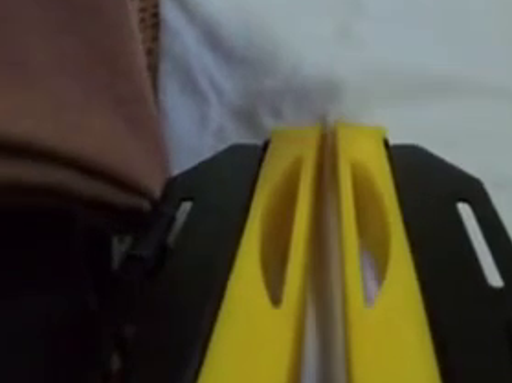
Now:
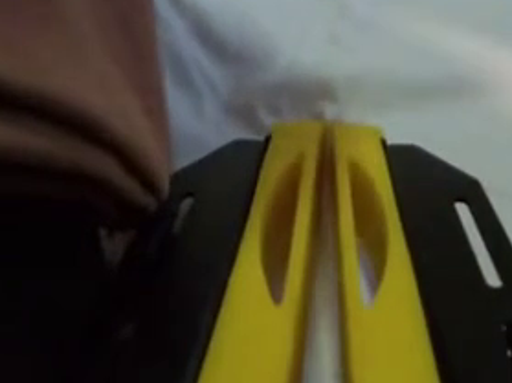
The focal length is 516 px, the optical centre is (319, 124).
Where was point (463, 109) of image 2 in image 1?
[480, 94]
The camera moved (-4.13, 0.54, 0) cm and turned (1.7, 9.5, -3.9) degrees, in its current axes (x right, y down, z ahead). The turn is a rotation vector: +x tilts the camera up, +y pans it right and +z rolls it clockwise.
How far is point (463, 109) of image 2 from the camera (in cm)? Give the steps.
Same point in image 1: (480, 94)
Lens distortion: small
Corrected for the turn = (480, 94) rotated by (-1.7, -9.5, 3.9) degrees = (391, 118)
Disparity in x = 391 - 463 = -72 px
Pixels from centre = 391 - 319 = 72 px
Depth = (focal length * move right - pixels from centre * move ahead) / disparity = (516 * (-4.13) - 72 * 0) / (-72) = (-2131.08 - 0) / (-72) = -2131.08 / (-72) = 29.6 cm
